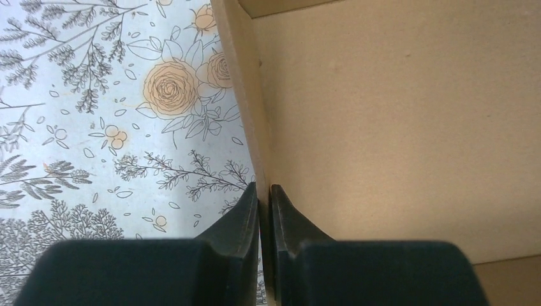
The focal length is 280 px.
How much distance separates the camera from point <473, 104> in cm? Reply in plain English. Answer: In this image, the depth of point <473, 104> is roughly 16.9 cm.
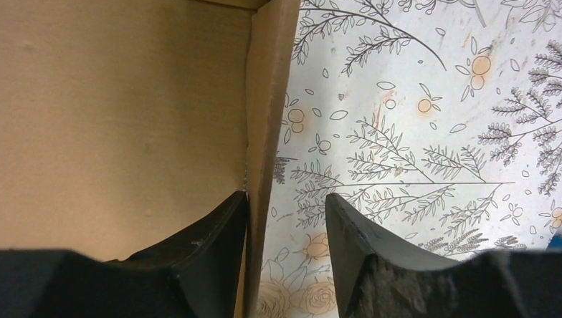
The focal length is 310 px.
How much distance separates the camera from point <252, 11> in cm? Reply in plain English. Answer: In this image, the depth of point <252, 11> is roughly 14.8 cm.
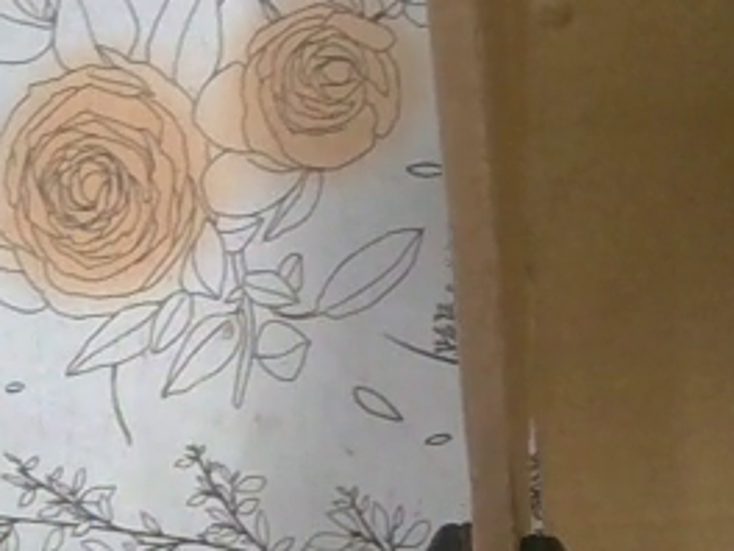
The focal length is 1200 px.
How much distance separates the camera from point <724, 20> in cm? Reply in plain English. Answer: In this image, the depth of point <724, 20> is roughly 17.3 cm.
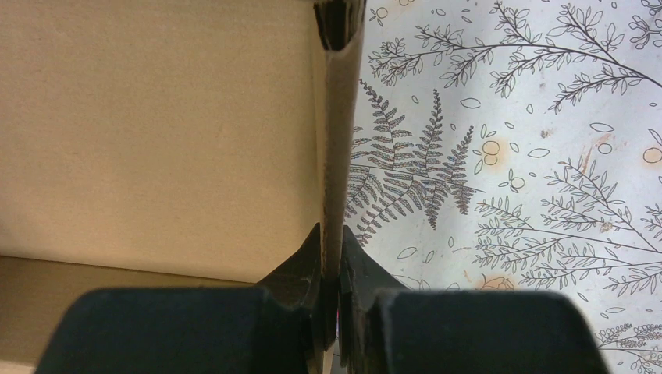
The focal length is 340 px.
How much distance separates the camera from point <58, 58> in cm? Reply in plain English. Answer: In this image, the depth of point <58, 58> is roughly 13.8 cm.
